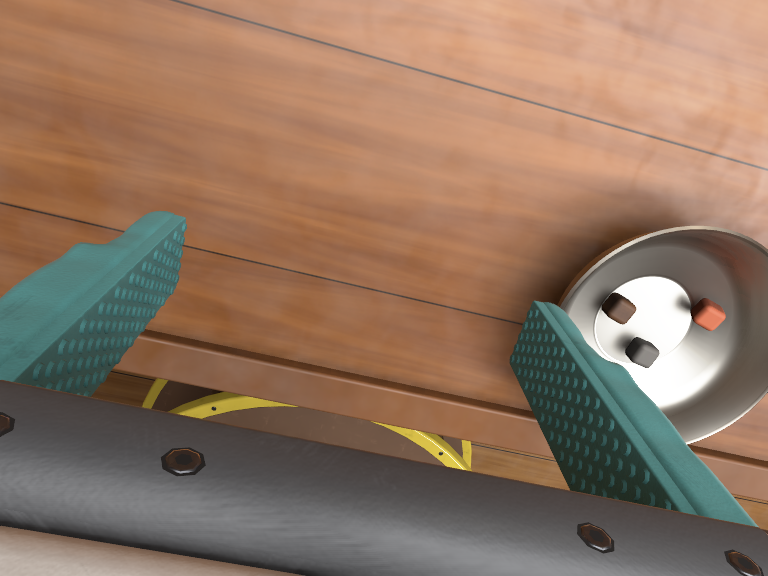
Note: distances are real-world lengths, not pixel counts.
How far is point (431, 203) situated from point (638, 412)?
304 mm

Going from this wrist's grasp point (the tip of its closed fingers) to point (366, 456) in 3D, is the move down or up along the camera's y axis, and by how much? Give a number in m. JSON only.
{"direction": "down", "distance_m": 0.020}

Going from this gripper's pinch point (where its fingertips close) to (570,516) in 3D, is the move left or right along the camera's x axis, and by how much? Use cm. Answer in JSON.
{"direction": "right", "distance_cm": 3.2}

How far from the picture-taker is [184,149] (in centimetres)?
40.0

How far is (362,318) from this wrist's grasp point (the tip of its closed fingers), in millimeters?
268

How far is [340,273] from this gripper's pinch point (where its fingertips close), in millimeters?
254

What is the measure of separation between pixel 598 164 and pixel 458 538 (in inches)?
15.54

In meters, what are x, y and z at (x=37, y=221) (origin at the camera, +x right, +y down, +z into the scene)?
(-0.248, -0.048, 0.415)

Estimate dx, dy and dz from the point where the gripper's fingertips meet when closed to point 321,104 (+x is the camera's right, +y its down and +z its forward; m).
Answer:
(-0.034, -0.126, 0.206)

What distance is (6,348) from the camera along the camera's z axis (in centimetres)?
9.2

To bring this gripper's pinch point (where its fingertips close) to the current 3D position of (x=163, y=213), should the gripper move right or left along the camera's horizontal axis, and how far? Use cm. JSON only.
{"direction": "left", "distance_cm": 5.6}

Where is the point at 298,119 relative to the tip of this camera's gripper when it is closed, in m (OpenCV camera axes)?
(-0.050, -0.116, 0.210)

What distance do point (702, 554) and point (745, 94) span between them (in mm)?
420

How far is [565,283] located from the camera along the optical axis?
0.448m

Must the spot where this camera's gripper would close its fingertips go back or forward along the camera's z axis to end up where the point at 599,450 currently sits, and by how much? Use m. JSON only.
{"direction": "back", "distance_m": 0.055}

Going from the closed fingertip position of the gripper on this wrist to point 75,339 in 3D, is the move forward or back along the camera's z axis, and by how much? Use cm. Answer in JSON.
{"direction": "back", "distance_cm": 7.8}

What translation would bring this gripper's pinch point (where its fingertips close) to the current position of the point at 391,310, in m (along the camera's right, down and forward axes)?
(0.014, 0.016, 0.266)

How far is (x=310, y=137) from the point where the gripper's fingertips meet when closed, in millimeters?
243

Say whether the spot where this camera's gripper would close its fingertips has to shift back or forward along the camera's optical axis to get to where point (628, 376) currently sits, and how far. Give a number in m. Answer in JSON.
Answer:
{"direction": "back", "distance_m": 0.036}

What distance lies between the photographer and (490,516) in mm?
70
